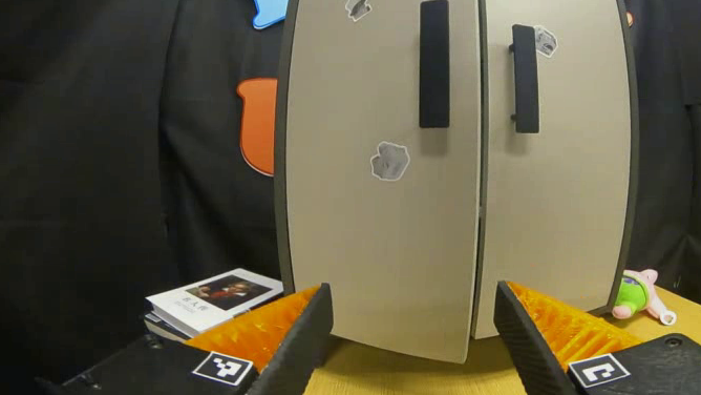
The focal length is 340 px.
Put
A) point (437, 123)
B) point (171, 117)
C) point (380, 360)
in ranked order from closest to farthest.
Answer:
point (437, 123) < point (380, 360) < point (171, 117)

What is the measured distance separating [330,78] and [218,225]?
727 mm

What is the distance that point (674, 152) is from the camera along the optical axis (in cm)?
68.7

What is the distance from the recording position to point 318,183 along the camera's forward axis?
41.1cm

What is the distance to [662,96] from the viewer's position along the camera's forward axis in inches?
25.70

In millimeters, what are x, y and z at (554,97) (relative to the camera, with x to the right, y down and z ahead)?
(229, -124, 312)

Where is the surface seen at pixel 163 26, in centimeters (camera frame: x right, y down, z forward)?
(-60.6, -52.5, 77.8)

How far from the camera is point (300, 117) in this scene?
1.361ft

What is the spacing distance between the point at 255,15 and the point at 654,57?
1.26 m

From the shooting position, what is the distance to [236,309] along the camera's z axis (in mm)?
605

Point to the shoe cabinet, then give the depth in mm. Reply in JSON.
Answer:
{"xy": [455, 107], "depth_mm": 293}

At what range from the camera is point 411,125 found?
326 millimetres

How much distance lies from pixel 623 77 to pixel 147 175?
112.0cm

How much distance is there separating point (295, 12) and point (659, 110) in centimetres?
105.7

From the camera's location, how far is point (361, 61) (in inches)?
13.72

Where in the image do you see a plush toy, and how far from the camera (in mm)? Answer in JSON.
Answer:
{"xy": [638, 297], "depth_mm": 476}

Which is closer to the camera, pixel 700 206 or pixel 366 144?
pixel 366 144

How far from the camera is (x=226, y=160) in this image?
0.90 m

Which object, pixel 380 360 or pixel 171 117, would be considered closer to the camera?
pixel 380 360
